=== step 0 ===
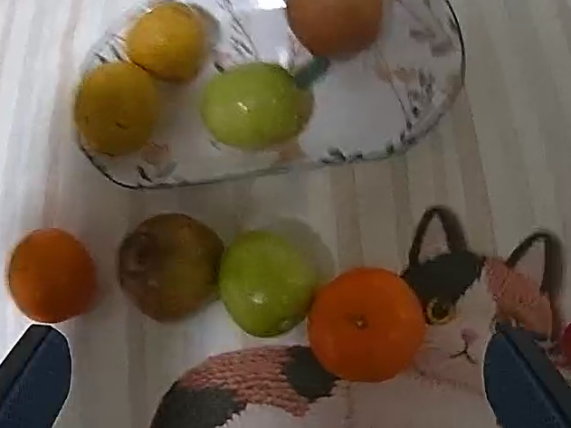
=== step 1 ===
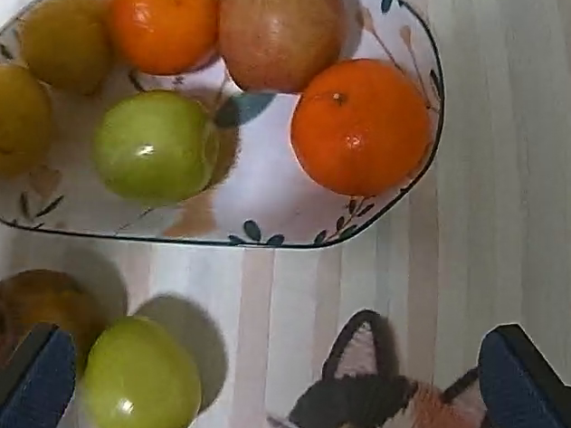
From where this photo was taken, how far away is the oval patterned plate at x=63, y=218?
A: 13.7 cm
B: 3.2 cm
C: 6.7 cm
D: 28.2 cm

D

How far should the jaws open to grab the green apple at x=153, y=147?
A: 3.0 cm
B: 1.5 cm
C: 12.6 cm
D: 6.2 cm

D

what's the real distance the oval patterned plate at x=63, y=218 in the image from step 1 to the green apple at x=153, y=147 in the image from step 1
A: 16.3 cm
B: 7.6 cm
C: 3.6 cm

B

